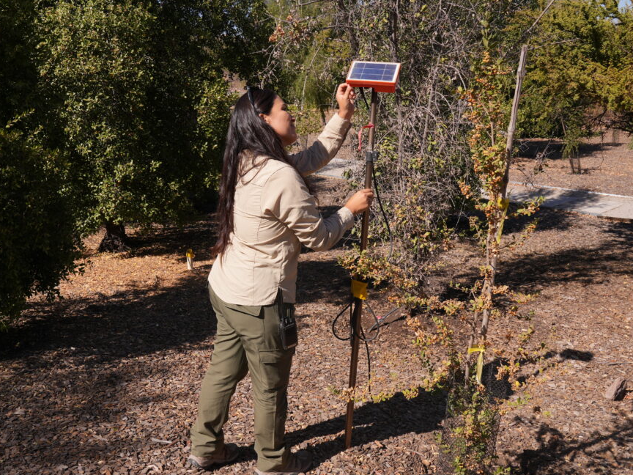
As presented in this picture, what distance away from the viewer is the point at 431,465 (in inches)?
130

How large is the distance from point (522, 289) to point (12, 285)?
5.44 meters

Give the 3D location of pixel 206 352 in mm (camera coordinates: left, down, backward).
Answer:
(960, 1002, -4779)

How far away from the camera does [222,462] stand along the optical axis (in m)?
3.14

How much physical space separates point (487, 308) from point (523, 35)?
262cm

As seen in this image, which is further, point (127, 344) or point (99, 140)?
point (99, 140)

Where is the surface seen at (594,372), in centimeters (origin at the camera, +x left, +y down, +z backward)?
(-226, 110, -463)

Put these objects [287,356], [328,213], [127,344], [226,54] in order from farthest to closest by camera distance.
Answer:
[328,213], [226,54], [127,344], [287,356]

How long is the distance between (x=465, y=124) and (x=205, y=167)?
4.46 m

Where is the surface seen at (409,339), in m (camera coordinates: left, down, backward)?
(-0.84, 0.94, -5.13)

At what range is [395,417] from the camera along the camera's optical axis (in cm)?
383

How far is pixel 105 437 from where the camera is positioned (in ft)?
11.0

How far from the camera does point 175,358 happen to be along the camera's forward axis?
15.3ft

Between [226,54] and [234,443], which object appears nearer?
[234,443]

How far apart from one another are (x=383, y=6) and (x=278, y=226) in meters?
2.77

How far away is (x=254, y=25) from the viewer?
356 inches

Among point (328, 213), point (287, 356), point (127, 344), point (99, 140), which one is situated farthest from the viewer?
point (328, 213)

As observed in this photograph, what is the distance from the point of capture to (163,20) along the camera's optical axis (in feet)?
26.4

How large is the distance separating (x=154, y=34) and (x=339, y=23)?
380 centimetres

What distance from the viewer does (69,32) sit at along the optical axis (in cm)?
683

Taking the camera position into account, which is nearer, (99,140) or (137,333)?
(137,333)

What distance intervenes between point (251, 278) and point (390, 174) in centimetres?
266

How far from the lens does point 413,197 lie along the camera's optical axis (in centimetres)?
345
